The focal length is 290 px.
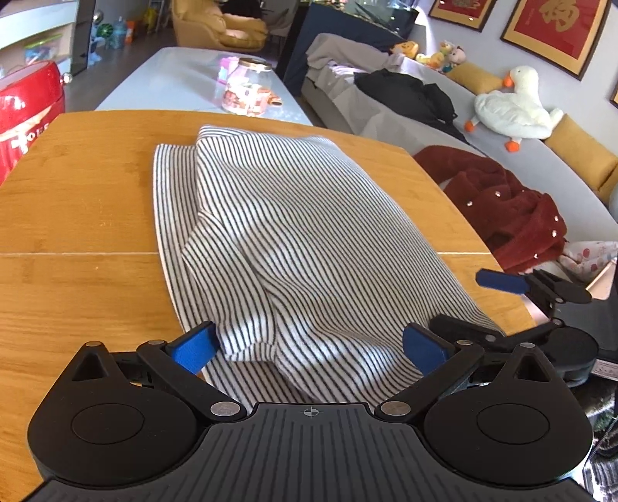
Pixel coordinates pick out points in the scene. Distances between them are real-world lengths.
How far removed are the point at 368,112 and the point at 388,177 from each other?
42.44 inches

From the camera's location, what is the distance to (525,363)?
71 mm

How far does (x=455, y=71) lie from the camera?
150.8 cm

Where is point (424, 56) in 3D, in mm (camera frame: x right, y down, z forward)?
(943, -1636, 1830)

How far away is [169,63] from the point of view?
0.876 m

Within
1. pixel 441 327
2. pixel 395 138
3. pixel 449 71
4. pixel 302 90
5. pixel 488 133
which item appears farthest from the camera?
pixel 302 90

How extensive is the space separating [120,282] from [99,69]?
2976 mm

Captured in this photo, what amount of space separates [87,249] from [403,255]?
228mm

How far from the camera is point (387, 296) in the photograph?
0.178 meters

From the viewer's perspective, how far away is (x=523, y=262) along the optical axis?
0.584 metres

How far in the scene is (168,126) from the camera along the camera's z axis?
299mm

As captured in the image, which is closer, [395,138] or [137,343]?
[137,343]

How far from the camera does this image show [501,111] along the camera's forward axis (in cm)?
111.7

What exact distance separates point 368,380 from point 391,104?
1.390 metres

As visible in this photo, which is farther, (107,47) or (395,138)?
(107,47)

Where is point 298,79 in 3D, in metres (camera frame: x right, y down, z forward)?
(-0.093, -1.464, 2.098)

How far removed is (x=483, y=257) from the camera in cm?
33.4
